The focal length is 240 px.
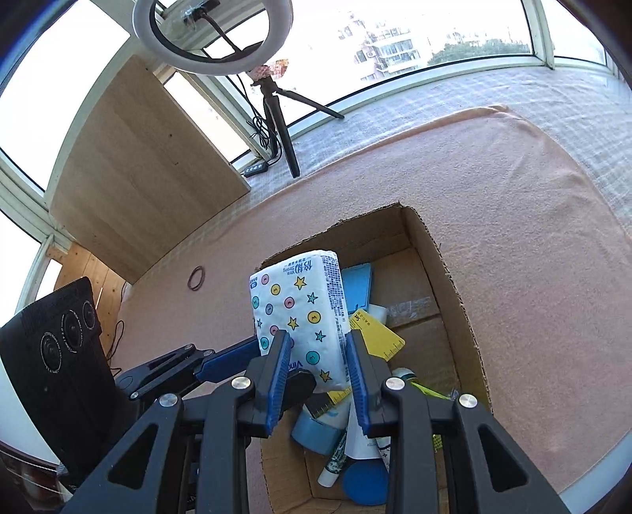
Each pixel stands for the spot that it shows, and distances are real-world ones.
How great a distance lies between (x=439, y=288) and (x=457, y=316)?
0.133 ft

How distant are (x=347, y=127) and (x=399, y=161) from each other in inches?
7.12

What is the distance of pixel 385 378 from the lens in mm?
82

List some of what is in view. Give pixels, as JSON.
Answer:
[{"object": "box", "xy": [440, 290]}]

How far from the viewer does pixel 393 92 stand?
411mm

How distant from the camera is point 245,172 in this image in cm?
50.9

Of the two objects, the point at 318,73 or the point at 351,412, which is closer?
the point at 351,412

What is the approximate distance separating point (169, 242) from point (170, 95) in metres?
0.37

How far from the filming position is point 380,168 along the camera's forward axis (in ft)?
1.05

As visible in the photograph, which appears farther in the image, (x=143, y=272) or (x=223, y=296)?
(x=143, y=272)

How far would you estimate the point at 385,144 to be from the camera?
1.129 feet

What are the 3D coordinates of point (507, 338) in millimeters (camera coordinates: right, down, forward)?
(168, 56, 161)

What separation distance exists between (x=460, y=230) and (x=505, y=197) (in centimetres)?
7.8

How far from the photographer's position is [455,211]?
23.8 cm

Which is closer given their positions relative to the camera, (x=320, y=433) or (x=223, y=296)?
(x=320, y=433)

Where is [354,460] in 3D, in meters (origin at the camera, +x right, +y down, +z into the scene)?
(0.032, 0.160, 0.163)

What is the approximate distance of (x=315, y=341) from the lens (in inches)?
4.60

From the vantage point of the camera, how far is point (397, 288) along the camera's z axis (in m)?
0.23
